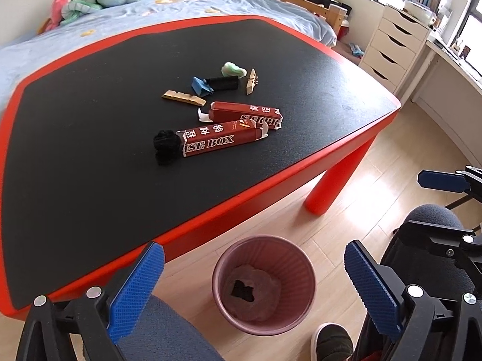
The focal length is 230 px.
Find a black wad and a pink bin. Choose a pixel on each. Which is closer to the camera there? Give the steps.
Black wad: pixel (167, 146), depth ≈ 19.5 cm
Pink bin: pixel (290, 325), depth ≈ 35.8 cm
Comparison: 19.5 < 35.8
Closer: black wad
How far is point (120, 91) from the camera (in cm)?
25.3
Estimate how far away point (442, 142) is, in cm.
129.5
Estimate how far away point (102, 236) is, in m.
0.15
